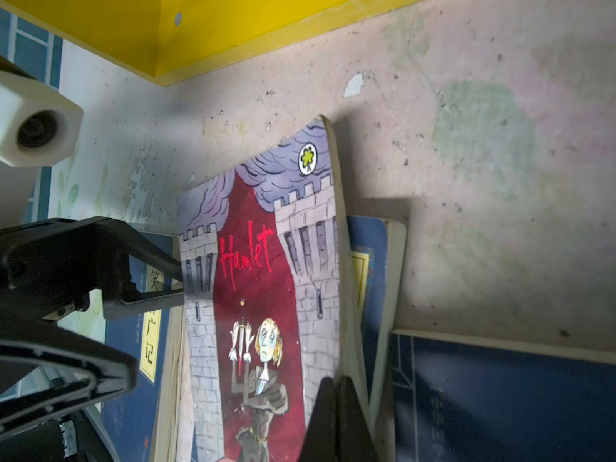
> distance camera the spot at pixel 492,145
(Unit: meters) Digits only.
0.092
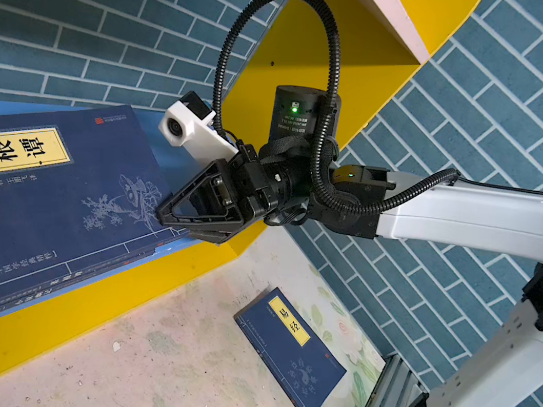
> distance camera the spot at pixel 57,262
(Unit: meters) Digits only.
0.231
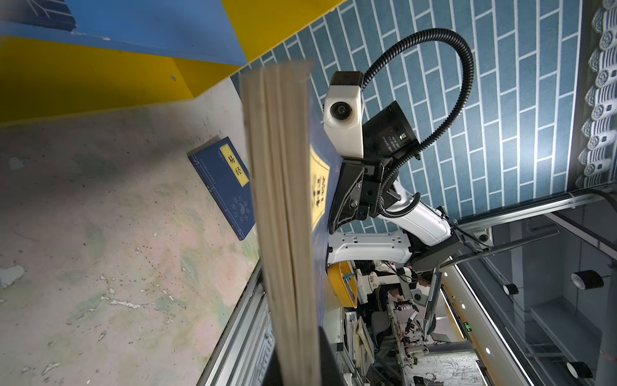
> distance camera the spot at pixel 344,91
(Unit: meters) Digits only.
0.179
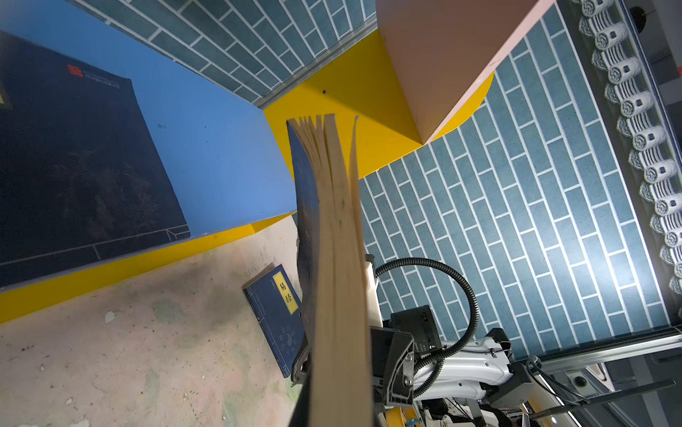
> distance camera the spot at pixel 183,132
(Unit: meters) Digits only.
0.260
